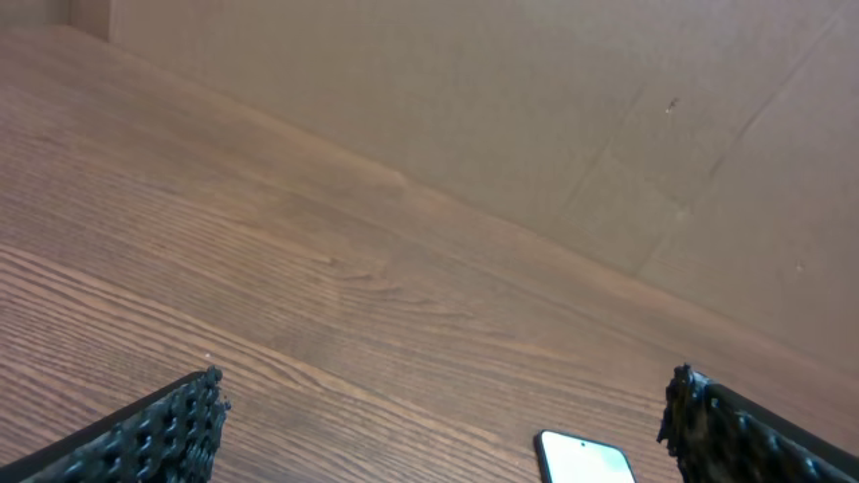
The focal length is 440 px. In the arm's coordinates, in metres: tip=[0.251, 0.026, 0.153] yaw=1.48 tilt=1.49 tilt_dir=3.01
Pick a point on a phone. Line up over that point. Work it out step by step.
Phone: pixel (580, 460)
Spot straight below the gripper: below the image
Offset right in the image ~ 0.187 m
Offset up in the image ~ 0.120 m
Image right, in the arm's axes = (cos(yaw), sin(yaw)) = (cos(1.48), sin(1.48)) = (0.091, 0.996)
Image up, in the arm's axes = (-sin(yaw), cos(yaw)) = (-0.996, 0.091)
Move = offset right * image right + offset up * image up = 0.187 * (0.091, 0.996) + 0.120 * (-0.996, 0.091) = (-0.103, 0.197) m
New position = tip + move = (0.251, 0.026) + (-0.103, 0.197) = (0.148, 0.223) m
Distance to move = sqrt((-0.103)**2 + 0.197**2) = 0.222 m
Already lined up (within 0.02 m)? 0.222 >= 0.02, so no
